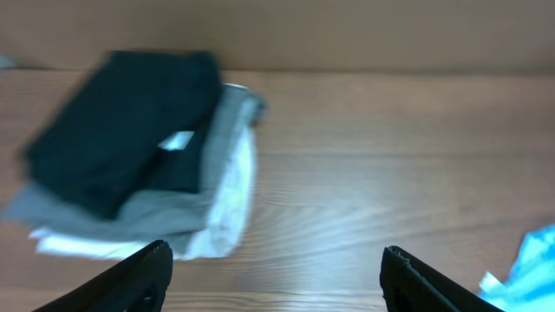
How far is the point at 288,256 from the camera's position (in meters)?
0.415

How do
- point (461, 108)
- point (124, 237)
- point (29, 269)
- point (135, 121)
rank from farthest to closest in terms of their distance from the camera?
point (461, 108)
point (29, 269)
point (124, 237)
point (135, 121)

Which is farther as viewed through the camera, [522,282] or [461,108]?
[461,108]

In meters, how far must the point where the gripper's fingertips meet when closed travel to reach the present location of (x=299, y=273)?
0.341

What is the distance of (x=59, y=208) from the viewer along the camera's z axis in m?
0.335

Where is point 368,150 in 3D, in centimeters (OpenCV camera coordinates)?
(15.2, -1.1, 47.6)

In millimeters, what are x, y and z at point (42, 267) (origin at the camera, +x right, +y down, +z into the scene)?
(-343, 161, 404)

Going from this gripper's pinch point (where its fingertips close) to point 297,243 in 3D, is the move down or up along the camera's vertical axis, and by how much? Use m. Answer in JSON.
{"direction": "down", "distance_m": 0.097}

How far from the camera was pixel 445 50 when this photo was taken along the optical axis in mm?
484

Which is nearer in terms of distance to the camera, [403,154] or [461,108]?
[403,154]

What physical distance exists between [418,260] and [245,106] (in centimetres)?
34.5

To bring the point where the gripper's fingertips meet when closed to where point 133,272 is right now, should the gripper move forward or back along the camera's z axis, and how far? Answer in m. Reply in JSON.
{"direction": "back", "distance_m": 0.024}

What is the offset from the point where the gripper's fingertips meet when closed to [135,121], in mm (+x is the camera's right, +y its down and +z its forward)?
(-162, -73, 224)

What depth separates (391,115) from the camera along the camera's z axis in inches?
19.67

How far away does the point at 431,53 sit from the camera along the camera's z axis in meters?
0.490

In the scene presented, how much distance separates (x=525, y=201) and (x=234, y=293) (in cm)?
47.7

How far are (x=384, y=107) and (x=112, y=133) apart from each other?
428 mm

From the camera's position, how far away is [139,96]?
334 mm

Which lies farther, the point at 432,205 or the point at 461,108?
the point at 461,108

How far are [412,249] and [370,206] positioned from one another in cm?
8.5

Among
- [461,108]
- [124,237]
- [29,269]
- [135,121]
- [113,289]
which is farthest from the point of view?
[461,108]

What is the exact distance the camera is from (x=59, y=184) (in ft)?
0.979

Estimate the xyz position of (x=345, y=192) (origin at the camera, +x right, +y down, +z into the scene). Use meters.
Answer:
(0.106, 0.058, 0.450)

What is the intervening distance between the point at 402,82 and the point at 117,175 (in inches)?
19.25

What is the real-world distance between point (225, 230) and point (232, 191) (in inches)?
2.22

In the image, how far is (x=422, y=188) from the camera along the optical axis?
45.4 centimetres

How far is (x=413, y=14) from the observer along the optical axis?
0.408 metres
